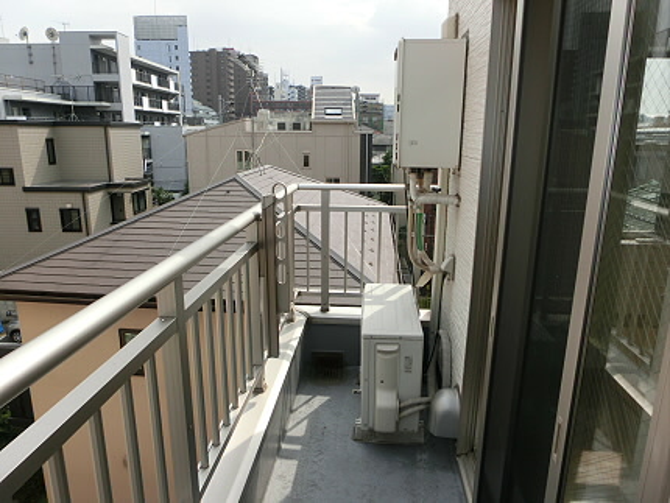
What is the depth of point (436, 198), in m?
2.500
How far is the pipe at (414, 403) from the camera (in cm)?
229.6
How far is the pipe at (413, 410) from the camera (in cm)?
230.7
